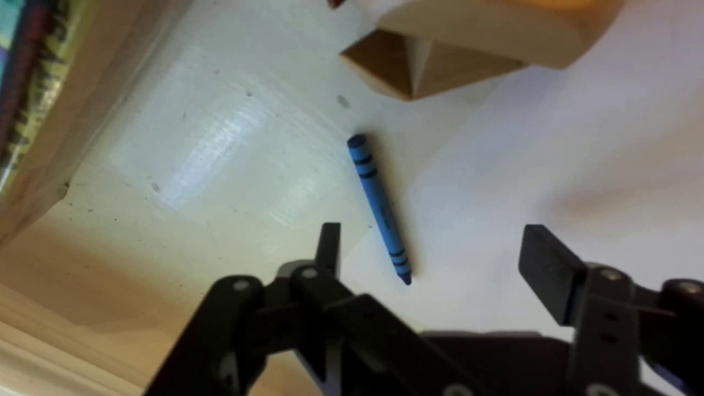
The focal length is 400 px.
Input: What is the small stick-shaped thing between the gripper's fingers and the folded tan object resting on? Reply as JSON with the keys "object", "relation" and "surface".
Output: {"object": "blue crayon", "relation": "on", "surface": "pale, glossy surface"}
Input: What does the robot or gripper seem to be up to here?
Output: Probably reaching to pick up a crayon
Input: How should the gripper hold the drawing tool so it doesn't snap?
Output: Gently, around its middle
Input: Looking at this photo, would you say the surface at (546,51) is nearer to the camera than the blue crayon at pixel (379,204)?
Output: yes
